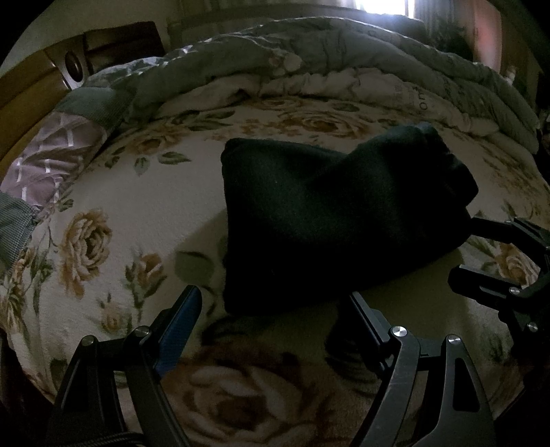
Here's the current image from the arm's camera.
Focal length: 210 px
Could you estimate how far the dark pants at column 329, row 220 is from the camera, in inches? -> approx. 5.1 inches
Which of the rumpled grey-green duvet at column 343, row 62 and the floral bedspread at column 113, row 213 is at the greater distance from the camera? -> the rumpled grey-green duvet
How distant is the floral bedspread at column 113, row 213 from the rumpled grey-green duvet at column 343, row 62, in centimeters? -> approx. 65.5 centimeters
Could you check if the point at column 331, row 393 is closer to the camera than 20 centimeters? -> yes
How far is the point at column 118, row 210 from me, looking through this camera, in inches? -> approx. 10.1 inches
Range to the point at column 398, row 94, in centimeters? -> approx. 40.1 centimeters
